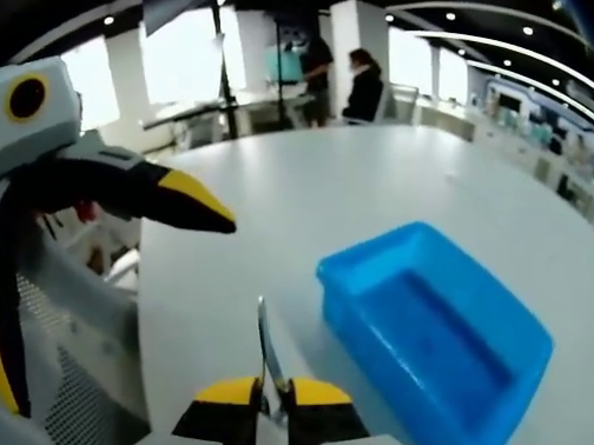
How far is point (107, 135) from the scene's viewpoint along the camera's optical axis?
296.4 cm

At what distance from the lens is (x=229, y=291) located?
21.5 centimetres

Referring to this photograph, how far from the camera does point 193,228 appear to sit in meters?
0.13

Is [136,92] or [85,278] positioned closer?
[85,278]

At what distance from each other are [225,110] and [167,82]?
3251mm

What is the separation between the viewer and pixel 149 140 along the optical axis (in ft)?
10.98

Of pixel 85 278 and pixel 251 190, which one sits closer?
pixel 85 278

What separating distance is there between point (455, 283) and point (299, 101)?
7.204 ft

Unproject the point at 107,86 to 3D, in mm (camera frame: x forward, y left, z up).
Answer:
(2599, 2775, 2255)

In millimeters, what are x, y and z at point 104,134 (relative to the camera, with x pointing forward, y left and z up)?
(2922, 2964, 1533)

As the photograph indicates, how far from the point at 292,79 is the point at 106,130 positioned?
3189 millimetres

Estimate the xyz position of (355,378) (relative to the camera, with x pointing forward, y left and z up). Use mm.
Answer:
(145, -43, -106)

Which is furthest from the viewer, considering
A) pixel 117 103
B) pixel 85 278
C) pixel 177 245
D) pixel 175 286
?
pixel 117 103

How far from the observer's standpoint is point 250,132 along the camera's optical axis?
108.09 inches

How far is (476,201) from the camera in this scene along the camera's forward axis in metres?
0.38

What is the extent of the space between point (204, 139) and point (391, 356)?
7.582ft

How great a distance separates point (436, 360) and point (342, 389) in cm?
7.8

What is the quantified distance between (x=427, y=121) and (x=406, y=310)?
3.40 m

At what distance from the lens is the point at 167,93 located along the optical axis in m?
3.11

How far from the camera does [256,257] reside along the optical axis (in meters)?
0.26

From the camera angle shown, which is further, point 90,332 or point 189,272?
point 189,272

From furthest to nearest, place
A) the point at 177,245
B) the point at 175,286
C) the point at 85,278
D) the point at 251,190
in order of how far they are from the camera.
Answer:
the point at 251,190
the point at 177,245
the point at 175,286
the point at 85,278

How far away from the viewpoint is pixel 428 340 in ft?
0.54
